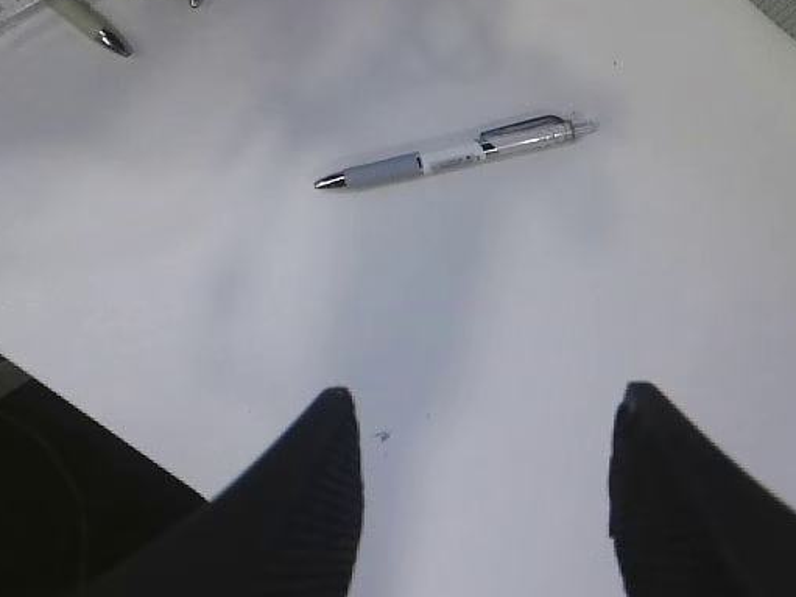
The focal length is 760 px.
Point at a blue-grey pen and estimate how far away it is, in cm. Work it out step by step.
Location: (547, 131)
Endpoints: (315, 186), (591, 121)
Apparent size = sqrt((591 - 315)**2 + (186 - 121)**2) = 284 px
True size ~ 15.0 cm
Depth = focal length * true size / apparent size = 760 * 15.0 / 284 = 40.1 cm
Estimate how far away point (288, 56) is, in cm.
40.3
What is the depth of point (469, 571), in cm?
38.1
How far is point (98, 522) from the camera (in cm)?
43.6
